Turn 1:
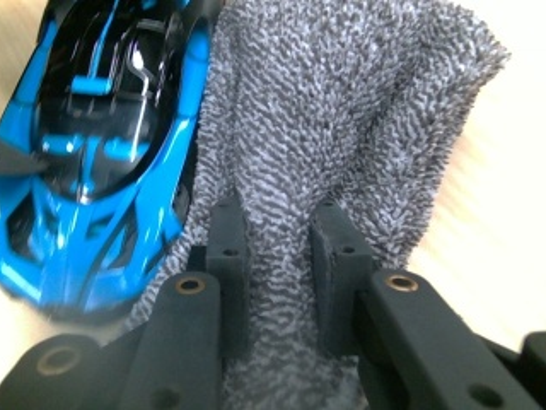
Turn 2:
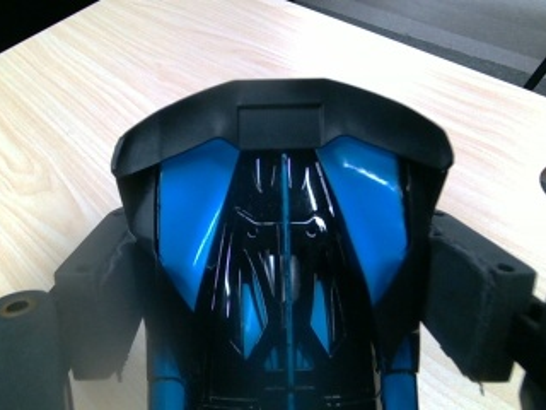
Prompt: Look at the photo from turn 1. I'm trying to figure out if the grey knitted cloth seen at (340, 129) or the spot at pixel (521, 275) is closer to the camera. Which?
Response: The grey knitted cloth seen at (340, 129)

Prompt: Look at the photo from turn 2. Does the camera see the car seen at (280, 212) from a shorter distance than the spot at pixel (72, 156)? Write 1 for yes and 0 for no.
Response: 1

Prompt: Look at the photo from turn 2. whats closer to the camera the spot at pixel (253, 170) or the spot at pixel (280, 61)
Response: The spot at pixel (253, 170)

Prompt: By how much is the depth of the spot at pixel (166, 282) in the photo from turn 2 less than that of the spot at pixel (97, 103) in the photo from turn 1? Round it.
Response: 4 cm

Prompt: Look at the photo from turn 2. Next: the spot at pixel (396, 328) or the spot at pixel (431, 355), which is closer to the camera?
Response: The spot at pixel (396, 328)

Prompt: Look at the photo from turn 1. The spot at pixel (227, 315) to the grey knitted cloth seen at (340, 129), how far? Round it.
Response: 5 cm

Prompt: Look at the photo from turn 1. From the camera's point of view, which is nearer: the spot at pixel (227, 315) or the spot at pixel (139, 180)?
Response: The spot at pixel (227, 315)

